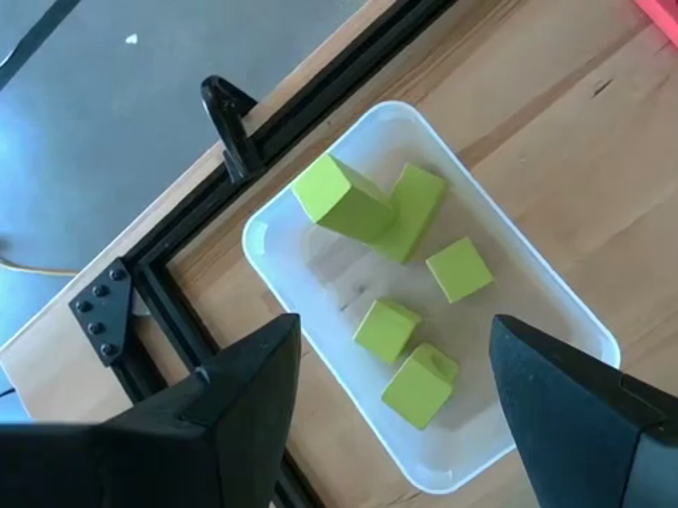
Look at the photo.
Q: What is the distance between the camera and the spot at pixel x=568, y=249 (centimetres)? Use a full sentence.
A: The spot at pixel x=568, y=249 appears at a camera distance of 27.9 centimetres.
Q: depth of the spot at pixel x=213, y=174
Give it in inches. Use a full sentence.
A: Measured from the camera, the spot at pixel x=213, y=174 is 13.2 inches away.
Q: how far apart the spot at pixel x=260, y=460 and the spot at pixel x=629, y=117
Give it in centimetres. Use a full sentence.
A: The estimated distance from the spot at pixel x=629, y=117 to the spot at pixel x=260, y=460 is 29.7 centimetres.
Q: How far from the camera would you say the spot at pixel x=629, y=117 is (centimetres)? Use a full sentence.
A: The spot at pixel x=629, y=117 sits 27.1 centimetres from the camera.
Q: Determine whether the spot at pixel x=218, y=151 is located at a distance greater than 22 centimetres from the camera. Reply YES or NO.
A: YES
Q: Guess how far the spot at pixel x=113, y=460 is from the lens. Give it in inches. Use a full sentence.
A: The range from the camera to the spot at pixel x=113, y=460 is 1.4 inches.
